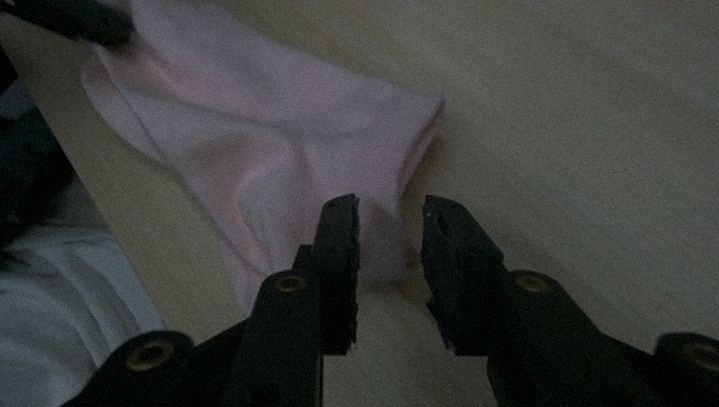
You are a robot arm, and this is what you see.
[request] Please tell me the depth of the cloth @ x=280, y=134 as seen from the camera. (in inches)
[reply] 5.3
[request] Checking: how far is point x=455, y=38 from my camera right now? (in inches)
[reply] 5.5
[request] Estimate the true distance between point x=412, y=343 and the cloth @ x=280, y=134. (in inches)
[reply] 3.4
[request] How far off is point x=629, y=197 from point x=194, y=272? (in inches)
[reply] 6.2
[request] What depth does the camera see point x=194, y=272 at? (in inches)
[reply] 5.9
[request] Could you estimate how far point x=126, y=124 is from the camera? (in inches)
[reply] 6.3
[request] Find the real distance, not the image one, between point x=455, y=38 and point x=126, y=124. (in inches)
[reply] 5.6
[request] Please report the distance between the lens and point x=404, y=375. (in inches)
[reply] 4.7
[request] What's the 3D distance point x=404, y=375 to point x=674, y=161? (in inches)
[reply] 4.2
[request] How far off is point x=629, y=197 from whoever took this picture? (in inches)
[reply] 4.4
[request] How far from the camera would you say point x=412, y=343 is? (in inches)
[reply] 4.7
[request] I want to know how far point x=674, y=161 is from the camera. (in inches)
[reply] 4.4
